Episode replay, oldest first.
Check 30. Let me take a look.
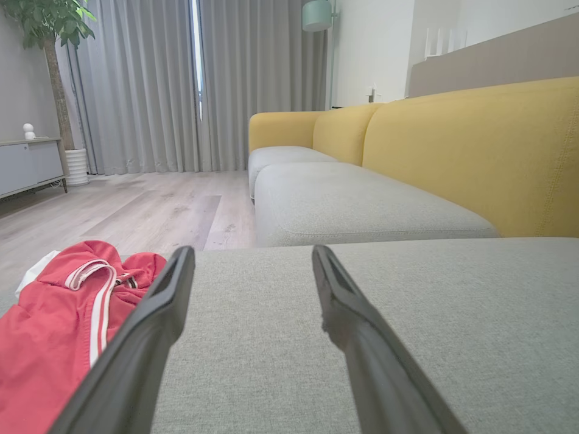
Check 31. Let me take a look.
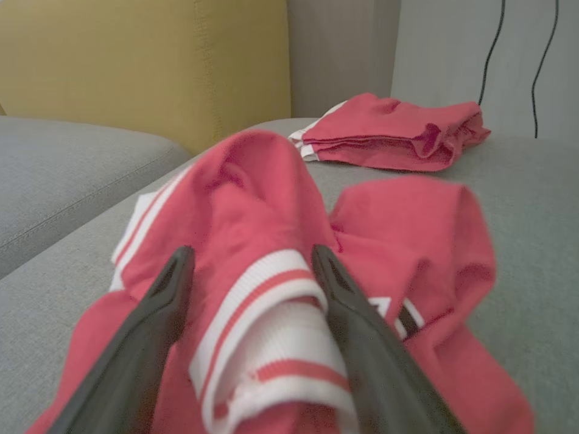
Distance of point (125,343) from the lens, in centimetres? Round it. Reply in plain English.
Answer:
Approximately 6 centimetres.
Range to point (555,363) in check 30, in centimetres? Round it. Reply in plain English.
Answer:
I'd estimate 26 centimetres.
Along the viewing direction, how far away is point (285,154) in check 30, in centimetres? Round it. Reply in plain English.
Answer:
Somewhere near 214 centimetres.
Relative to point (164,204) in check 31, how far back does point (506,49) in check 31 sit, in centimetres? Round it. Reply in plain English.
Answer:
Point (506,49) in check 31 is 71 centimetres farther back.
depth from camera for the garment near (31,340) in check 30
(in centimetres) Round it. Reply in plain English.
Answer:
About 21 centimetres.
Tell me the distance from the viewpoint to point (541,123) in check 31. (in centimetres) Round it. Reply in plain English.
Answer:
It's roughly 85 centimetres from the lens.
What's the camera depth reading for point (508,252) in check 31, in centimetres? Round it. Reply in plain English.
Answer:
About 21 centimetres.
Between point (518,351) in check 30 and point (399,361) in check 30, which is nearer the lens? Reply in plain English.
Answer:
Looks like point (399,361) in check 30.
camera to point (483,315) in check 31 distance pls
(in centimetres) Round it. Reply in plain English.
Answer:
Close to 17 centimetres.
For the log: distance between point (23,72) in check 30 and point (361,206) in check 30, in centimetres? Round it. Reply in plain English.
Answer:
Somewhere around 333 centimetres.
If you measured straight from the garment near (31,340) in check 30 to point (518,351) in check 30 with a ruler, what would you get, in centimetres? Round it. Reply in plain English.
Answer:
Just about 42 centimetres.
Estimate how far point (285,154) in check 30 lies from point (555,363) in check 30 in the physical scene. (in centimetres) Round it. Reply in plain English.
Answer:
About 198 centimetres, straight-line.
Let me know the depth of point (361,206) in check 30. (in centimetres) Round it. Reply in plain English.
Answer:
I'd estimate 81 centimetres.
